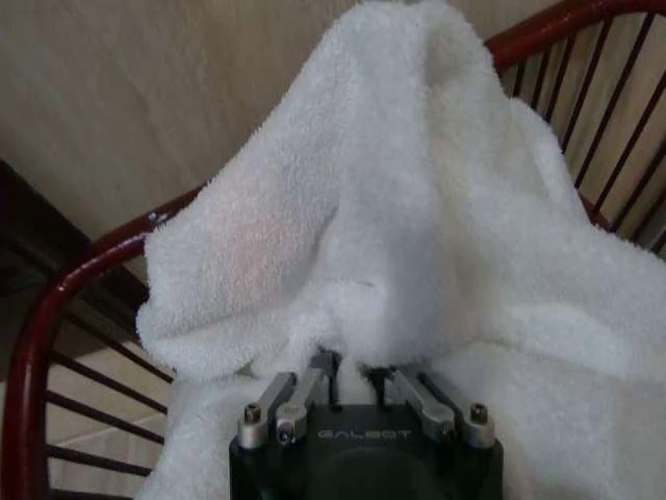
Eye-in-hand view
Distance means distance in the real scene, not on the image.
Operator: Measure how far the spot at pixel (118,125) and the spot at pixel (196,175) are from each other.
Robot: 5.8 centimetres.
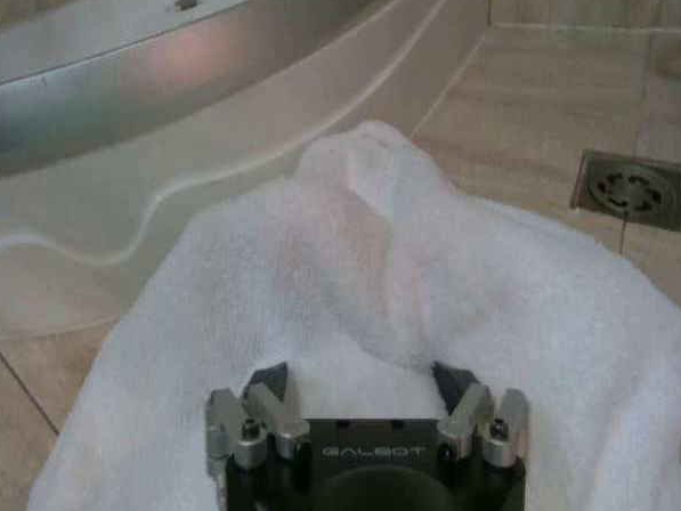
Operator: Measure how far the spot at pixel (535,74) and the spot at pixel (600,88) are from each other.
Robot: 9.4 centimetres.
